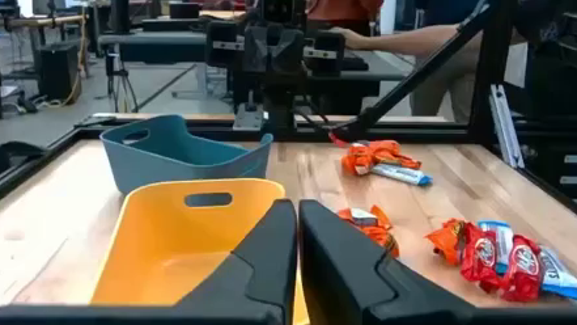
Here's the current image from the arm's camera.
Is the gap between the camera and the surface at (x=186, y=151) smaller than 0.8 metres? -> Yes
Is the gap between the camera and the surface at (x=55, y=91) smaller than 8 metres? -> Yes
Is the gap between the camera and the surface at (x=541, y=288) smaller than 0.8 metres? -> Yes
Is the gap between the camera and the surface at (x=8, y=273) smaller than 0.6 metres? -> Yes
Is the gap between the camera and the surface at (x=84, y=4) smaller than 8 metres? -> Yes
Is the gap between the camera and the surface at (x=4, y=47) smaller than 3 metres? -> No
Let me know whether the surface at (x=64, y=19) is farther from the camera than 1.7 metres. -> Yes
